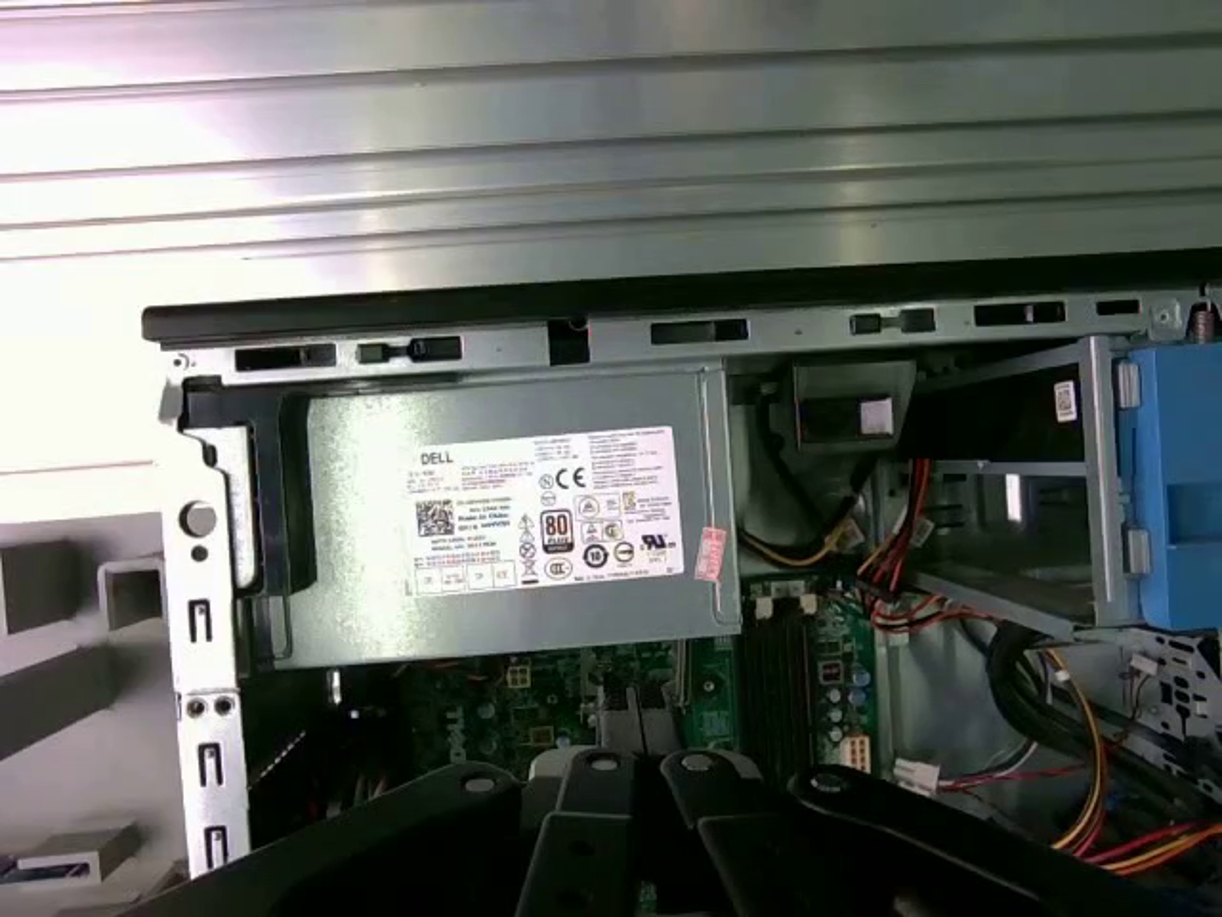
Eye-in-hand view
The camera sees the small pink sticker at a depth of 21.8 centimetres.
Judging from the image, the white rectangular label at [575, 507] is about 7.6 centimetres long.
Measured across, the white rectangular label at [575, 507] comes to 4.2 centimetres.
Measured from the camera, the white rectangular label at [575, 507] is 21.6 centimetres away.
